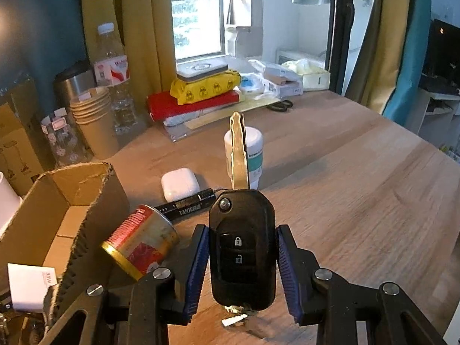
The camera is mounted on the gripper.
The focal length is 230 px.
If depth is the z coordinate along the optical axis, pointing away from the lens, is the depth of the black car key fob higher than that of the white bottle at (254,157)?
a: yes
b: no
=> b
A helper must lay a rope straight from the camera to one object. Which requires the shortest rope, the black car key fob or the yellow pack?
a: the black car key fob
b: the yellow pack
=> a
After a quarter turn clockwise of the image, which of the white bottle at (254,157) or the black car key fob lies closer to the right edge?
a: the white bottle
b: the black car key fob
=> a
